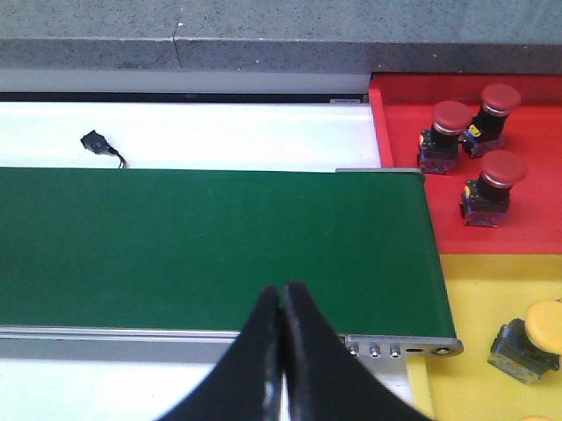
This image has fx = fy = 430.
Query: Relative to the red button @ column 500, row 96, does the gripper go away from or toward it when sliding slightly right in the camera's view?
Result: Toward.
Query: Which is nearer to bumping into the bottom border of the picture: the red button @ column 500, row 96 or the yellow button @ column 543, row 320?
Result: The yellow button.
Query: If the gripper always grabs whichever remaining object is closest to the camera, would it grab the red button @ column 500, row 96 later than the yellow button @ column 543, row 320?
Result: Yes.
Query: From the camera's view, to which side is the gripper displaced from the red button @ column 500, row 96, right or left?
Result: Left.
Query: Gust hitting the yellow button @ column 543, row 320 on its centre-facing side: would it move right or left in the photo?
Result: Right.
